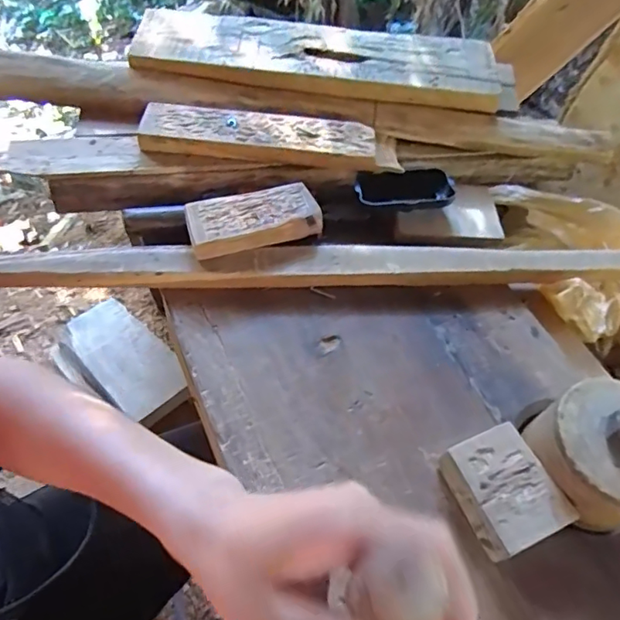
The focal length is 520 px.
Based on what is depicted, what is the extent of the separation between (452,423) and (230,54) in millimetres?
491

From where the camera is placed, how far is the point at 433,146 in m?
0.631

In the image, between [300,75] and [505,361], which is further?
[300,75]

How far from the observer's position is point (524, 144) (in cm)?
61.9

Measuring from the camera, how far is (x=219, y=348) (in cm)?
51.4

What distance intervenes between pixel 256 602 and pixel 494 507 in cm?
23.9

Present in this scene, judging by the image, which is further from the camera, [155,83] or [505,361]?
[155,83]

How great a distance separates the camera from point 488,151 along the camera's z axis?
63.4 centimetres

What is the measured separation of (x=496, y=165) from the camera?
0.647 m

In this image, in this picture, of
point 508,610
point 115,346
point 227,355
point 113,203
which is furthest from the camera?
point 115,346

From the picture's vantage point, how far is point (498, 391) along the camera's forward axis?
51.6cm

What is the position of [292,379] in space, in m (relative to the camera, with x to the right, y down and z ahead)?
(-0.017, 0.065, 0.501)

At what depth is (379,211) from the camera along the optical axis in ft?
1.970

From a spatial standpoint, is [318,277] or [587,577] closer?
[587,577]

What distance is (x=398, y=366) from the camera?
0.522m

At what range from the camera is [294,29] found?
0.651m

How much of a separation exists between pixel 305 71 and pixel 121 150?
239 millimetres

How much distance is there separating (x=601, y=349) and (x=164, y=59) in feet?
2.027

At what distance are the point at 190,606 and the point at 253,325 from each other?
78.0cm

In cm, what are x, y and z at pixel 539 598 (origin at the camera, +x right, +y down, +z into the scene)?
(17.0, 21.4, 42.2)

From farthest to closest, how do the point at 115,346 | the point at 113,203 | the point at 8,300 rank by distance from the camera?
the point at 8,300
the point at 115,346
the point at 113,203

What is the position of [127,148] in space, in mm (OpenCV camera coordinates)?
(-213, -187, 584)

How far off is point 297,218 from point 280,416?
20.1 cm
